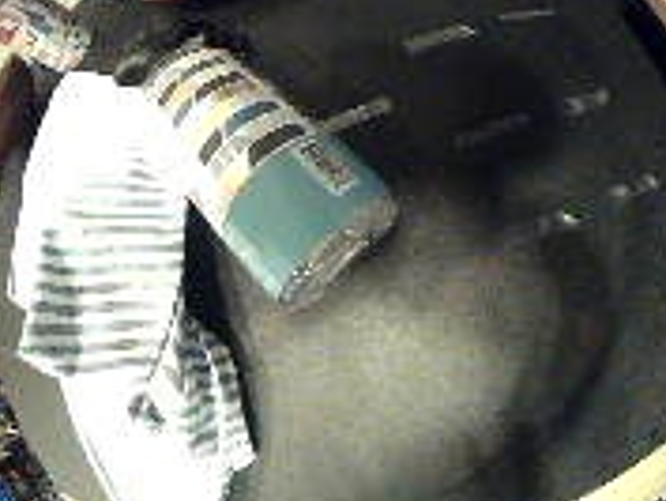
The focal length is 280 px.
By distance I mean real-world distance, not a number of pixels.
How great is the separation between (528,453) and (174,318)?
0.238 meters

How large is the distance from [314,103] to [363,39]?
5.9 centimetres

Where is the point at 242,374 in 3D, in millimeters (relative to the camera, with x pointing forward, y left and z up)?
(182, 63, -85)

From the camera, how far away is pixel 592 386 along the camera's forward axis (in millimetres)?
123

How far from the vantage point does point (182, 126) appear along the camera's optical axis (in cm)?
11.0

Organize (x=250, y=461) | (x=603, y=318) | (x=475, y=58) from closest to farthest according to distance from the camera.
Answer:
(x=603, y=318), (x=475, y=58), (x=250, y=461)

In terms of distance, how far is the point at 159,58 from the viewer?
149 mm

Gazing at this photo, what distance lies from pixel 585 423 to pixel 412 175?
0.664 ft

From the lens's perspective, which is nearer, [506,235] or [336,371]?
[506,235]

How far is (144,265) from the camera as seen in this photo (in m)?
0.160

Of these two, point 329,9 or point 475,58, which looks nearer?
point 475,58

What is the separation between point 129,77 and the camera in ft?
0.496

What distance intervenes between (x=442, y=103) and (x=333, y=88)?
2.78 inches

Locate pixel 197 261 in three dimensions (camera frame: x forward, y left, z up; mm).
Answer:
(193, 97, -8)

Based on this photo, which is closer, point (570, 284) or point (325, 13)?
point (570, 284)

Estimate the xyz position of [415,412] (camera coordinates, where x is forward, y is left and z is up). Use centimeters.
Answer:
(15.2, -4.8, -9.8)

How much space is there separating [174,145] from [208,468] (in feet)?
0.622

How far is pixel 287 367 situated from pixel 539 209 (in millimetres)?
182

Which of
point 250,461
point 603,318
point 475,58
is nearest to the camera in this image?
point 603,318

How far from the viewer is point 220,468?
5.83 inches

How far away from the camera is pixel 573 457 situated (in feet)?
0.398

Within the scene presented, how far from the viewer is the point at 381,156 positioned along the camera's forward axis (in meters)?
0.161

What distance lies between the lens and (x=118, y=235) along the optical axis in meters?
0.155
